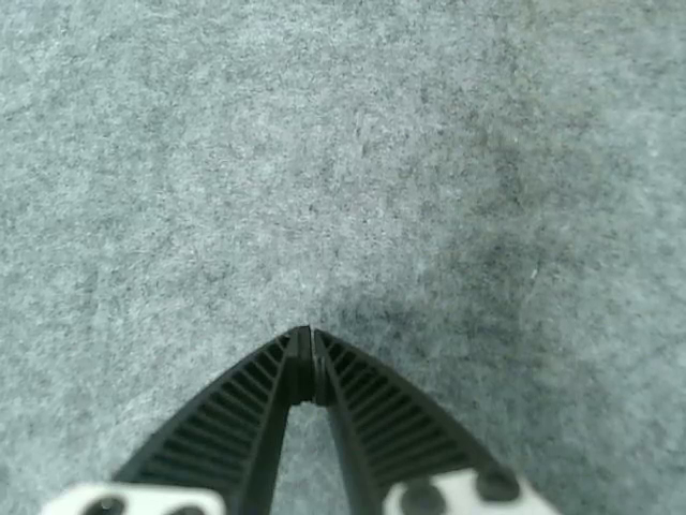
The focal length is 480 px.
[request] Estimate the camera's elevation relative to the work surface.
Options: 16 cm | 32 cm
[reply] 16 cm
